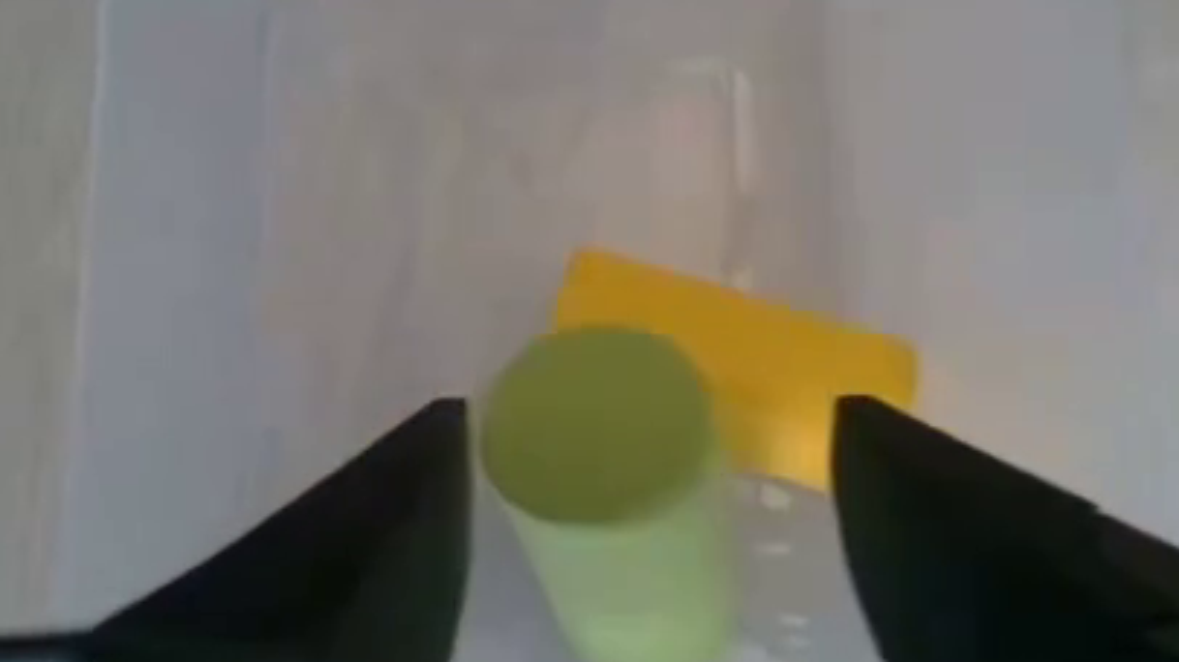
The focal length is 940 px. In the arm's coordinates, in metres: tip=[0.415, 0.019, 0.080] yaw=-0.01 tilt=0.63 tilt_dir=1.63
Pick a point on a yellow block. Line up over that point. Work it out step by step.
Yellow block: at (747, 370)
Going straight down, the gripper lands at: (648, 456)
Gap right in the picture: about 0.019 m
Gap up in the picture: about 0.019 m
Picture right, in the arm's axes = (cos(yaw), sin(yaw)) = (cos(-0.01), sin(-0.01)) = (1.000, -0.010)
Picture up, in the arm's axes = (-sin(yaw), cos(yaw)) = (0.010, 1.000)
Move = gap right * picture right + gap up * picture up = 0.019 * (1.000, -0.010) + 0.019 * (0.010, 1.000) = (0.019, 0.019) m
Goal = tip + move = (0.415, 0.019) + (0.019, 0.019) = (0.434, 0.038) m
Distance to move = sqrt(0.019^2 + 0.019^2) = 0.027 m
Lined up before the move (within 0.02 m)? 0.027 >= 0.02, so no
